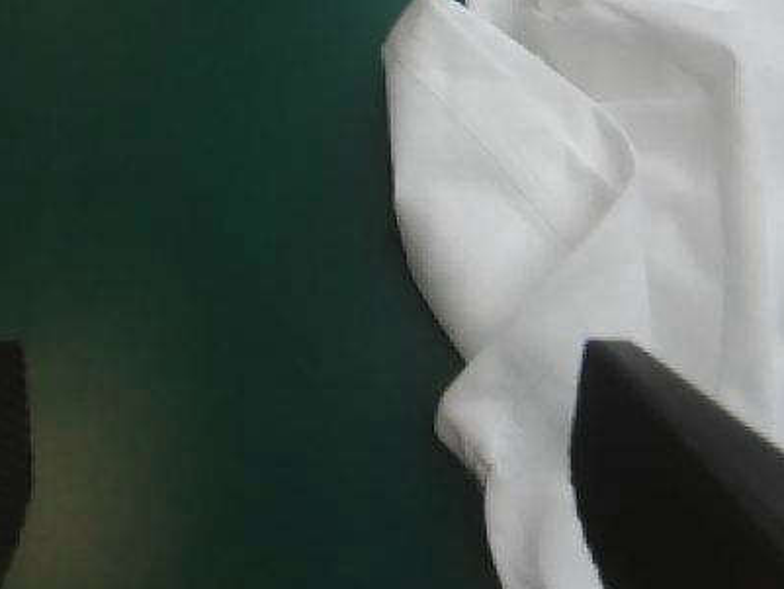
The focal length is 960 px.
How much approach distance remains between the fingertips and the white T-shirt located at (696, 26)?
Options: 10 centimetres | 5 centimetres | 19 centimetres | 35 centimetres
19 centimetres
The white T-shirt located at (696, 26) sits on which side of the fingers, left or right?
Options: left | right
right
Work out how far the gripper fingertips are from the rumpled sleeve located at (503, 182).
Options: 39 centimetres | 27 centimetres | 18 centimetres
18 centimetres
